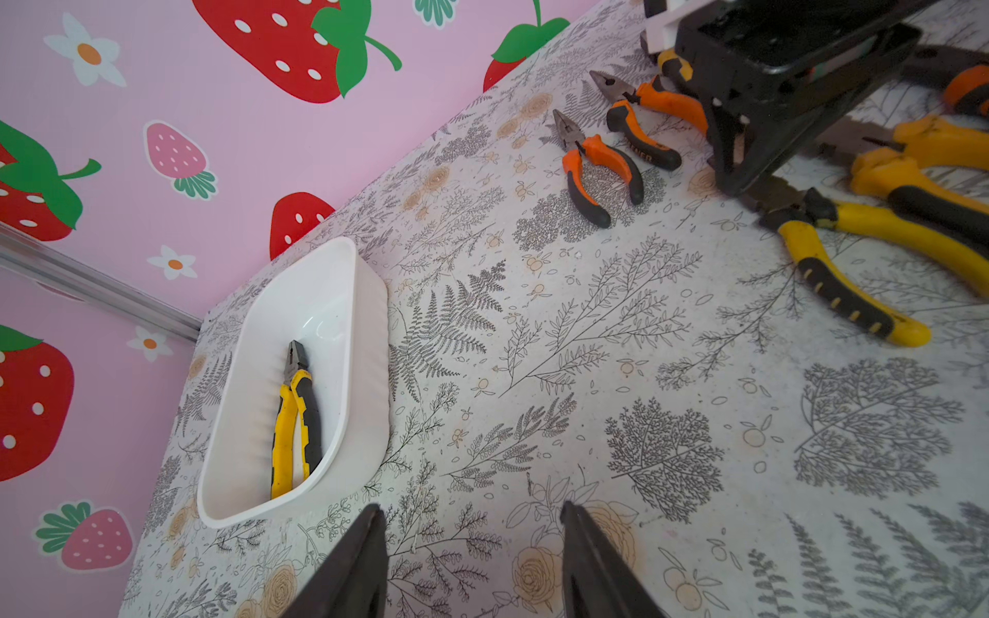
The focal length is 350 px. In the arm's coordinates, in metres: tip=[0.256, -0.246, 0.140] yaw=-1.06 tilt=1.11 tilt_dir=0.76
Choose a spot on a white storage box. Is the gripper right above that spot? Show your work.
White storage box: at (321, 305)
Spot straight below the gripper: (588, 537)
Gap right in the image ≈ -0.274 m
Gap up in the image ≈ 0.231 m
Image right, in the arm's axes = (cos(yaw), sin(yaw)) = (cos(-1.06), sin(-1.06)) = (0.489, -0.872)
Image up, in the arm's axes = (-sin(yaw), cos(yaw)) = (0.872, 0.489)
Move = gap right · image right + gap up · image up = -0.274 · (0.489, -0.872) + 0.231 · (0.872, 0.489) = (0.067, 0.352) m
New position = tip + move = (0.256, -0.246) + (0.067, 0.352) = (0.323, 0.106) m
Length of the move = √(0.067² + 0.352²) = 0.358 m
Lined up (within 0.02 m)? 0.358 ≥ 0.02, so no
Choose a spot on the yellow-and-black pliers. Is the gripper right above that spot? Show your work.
Yellow-and-black pliers: at (795, 211)
Spot straight below the gripper: (588, 537)
Gap right in the image ≈ 0.148 m
Gap up in the image ≈ 0.147 m
Image right, in the arm's axes = (cos(yaw), sin(yaw)) = (cos(-1.06), sin(-1.06)) = (0.489, -0.872)
Image up, in the arm's axes = (-sin(yaw), cos(yaw)) = (0.872, 0.489)
Move = gap right · image right + gap up · image up = 0.148 · (0.489, -0.872) + 0.147 · (0.872, 0.489) = (0.201, -0.057) m
New position = tip + move = (0.256, -0.246) + (0.201, -0.057) = (0.457, -0.303) m
Length of the move = √(0.201² + (-0.057)²) = 0.209 m
Lined up (within 0.02 m)? 0.209 ≥ 0.02, so no
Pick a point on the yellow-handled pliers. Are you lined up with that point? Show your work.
Yellow-handled pliers: at (296, 397)
Spot straight below the gripper: (588, 537)
Gap right in the image ≈ -0.264 m
Gap up in the image ≈ 0.119 m
Image right, in the arm's axes = (cos(yaw), sin(yaw)) = (cos(-1.06), sin(-1.06)) = (0.489, -0.872)
Image up, in the arm's axes = (-sin(yaw), cos(yaw)) = (0.872, 0.489)
Move = gap right · image right + gap up · image up = -0.264 · (0.489, -0.872) + 0.119 · (0.872, 0.489) = (-0.025, 0.288) m
New position = tip + move = (0.256, -0.246) + (-0.025, 0.288) = (0.231, 0.042) m
Length of the move = √((-0.025)² + 0.288²) = 0.289 m
Lined up (within 0.02 m)? 0.289 ≥ 0.02, so no
